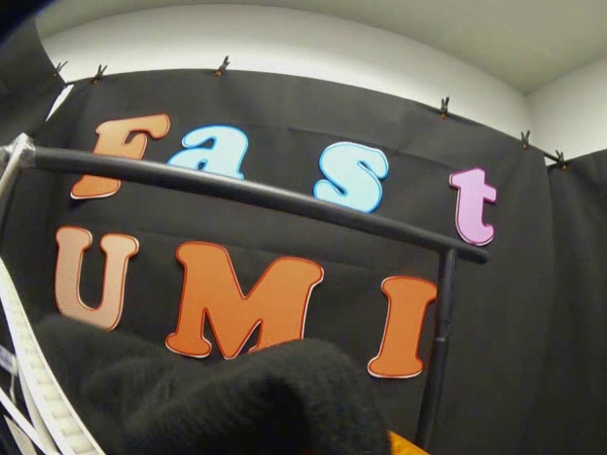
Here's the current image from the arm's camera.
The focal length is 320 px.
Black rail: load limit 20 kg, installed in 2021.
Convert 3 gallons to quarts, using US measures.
3 US gallons is 12 quarts.

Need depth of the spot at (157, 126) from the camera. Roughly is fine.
875mm

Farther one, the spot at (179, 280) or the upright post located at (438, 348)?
the spot at (179, 280)

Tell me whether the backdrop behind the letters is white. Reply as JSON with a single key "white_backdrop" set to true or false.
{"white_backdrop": false}

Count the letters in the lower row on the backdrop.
There are three letters in the lower row.

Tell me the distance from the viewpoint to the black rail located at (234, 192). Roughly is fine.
216mm

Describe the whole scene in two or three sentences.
Large colourful letters spelling "Fast UMI" are fixed to a black cloth backdrop that is held up by small clips along its top edge. A black rail crosses in front of the letters, and a dark, fuzzy object fills much of the bottom of the view. White wall and ceiling show above the backdrop.

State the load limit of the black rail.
The load limit of the black rail is 20 kg.

